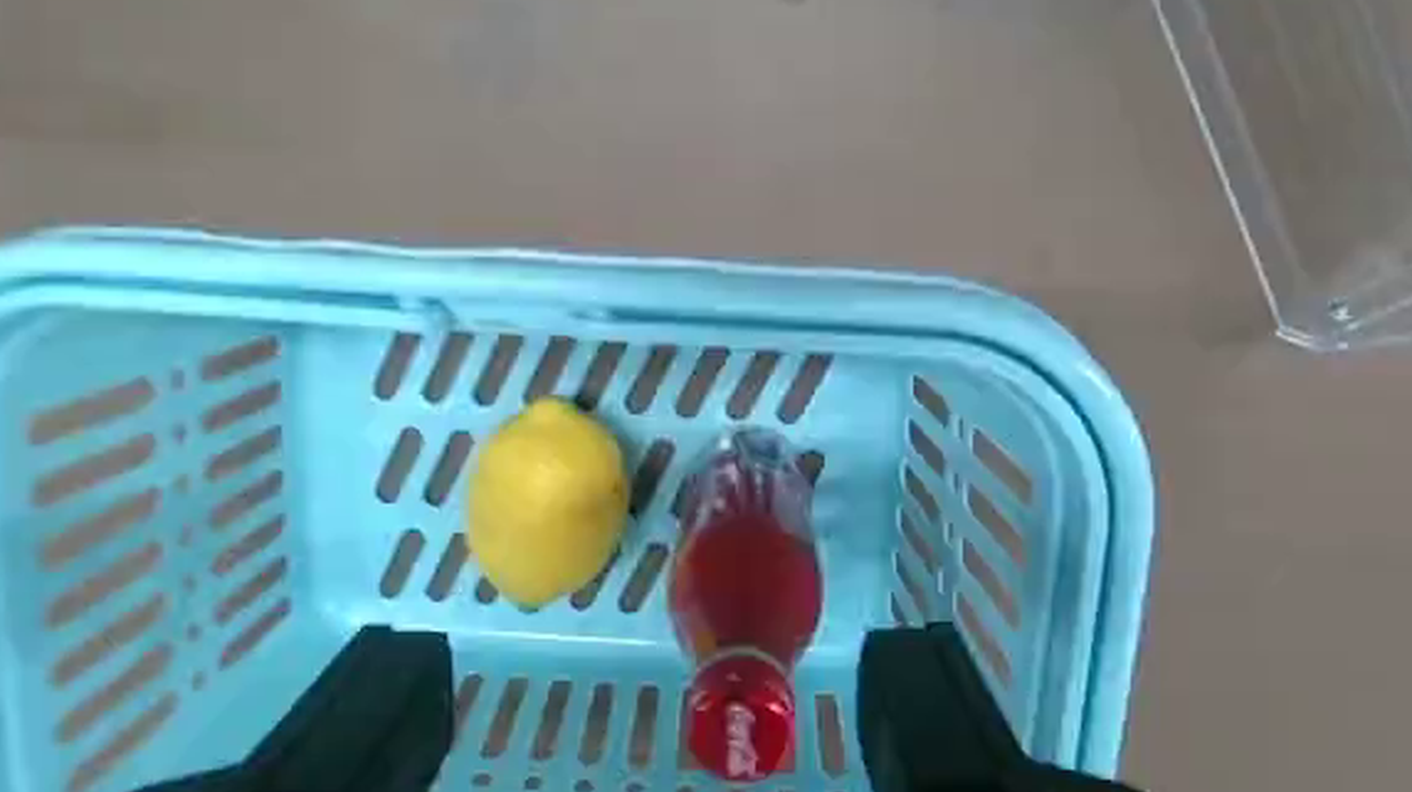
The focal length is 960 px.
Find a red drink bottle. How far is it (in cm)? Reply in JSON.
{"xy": [746, 563], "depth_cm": 29.7}
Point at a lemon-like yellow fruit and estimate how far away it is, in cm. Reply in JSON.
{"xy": [549, 489], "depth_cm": 36.3}
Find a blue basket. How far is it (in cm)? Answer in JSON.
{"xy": [203, 440], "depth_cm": 34.4}
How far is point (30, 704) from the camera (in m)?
0.272
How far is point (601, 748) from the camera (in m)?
0.382
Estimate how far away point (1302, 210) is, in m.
0.390
